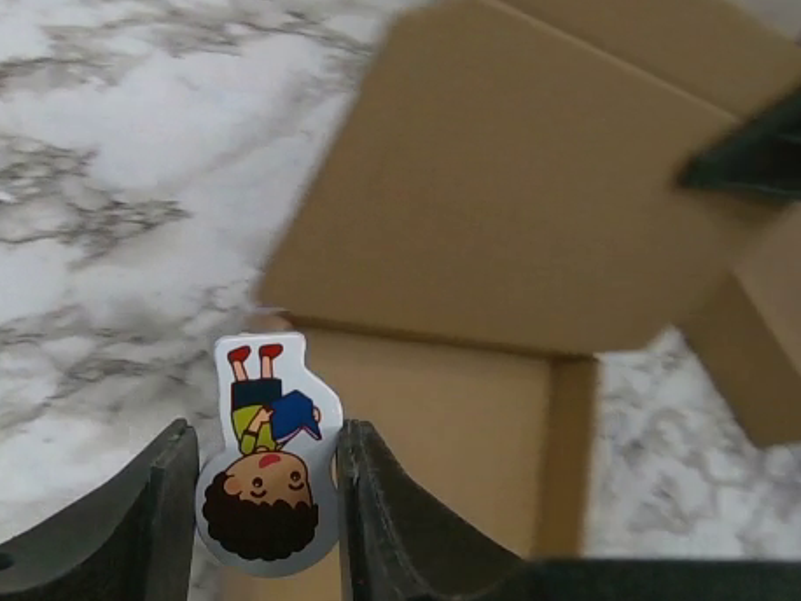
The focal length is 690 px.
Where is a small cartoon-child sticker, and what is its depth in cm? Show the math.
Pixel: (264, 491)
Endpoints: (263, 575), (275, 335)
Span in the image = sqrt((275 - 263)**2 + (575 - 335)**2) = 240 px
True span ~ 4.9 cm
Depth = focal length * true span / span in the image = 690 * 4.9 / 240 = 14.1 cm
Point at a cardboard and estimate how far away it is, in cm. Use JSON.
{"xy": [773, 338], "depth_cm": 49.0}
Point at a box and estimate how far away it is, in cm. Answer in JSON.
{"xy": [497, 229], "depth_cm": 26.7}
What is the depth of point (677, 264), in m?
0.324
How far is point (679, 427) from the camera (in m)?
0.505
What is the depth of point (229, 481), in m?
0.137
